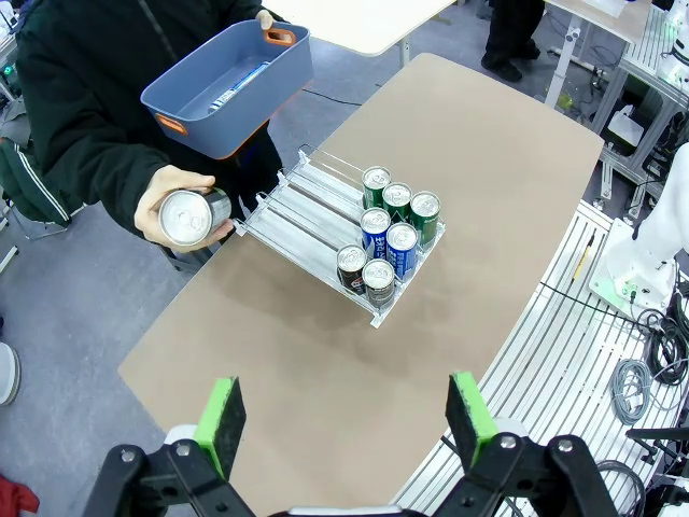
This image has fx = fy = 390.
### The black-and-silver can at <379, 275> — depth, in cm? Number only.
62.2

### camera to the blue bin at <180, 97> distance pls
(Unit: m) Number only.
0.622

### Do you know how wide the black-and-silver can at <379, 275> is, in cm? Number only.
4.9

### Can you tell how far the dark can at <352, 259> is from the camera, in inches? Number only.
25.2

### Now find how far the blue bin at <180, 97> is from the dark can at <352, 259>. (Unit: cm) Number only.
43.2

